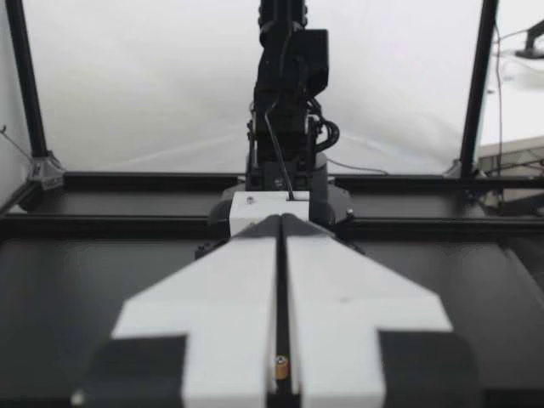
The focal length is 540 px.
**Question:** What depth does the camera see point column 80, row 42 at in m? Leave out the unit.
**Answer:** 0.921

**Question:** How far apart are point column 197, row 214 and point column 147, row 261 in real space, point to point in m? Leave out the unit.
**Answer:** 0.139

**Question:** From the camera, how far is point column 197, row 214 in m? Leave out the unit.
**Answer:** 0.842

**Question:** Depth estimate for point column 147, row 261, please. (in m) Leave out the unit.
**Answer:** 0.725

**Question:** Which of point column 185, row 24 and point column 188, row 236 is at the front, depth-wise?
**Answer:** point column 188, row 236

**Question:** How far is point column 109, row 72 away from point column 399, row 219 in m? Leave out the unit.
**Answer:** 0.555

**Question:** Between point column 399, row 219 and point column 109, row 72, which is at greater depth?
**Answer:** point column 109, row 72

